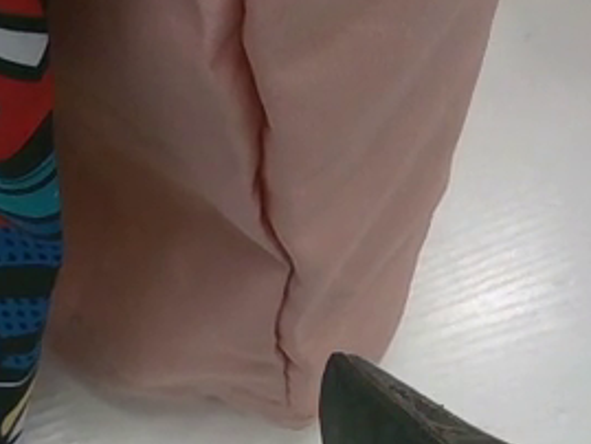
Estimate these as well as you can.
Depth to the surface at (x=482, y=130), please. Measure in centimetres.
40.6 cm.
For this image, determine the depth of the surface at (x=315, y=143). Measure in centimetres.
The depth is 17.2 cm.
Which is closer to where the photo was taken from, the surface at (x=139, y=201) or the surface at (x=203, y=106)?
Should be the surface at (x=203, y=106).
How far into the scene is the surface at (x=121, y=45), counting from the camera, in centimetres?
16.1 cm from the camera.
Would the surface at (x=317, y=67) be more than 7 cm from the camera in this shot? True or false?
true
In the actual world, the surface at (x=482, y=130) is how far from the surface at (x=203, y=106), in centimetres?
Around 26.1 cm.
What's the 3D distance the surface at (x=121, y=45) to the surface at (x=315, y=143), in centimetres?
I'd say 3.8 cm.
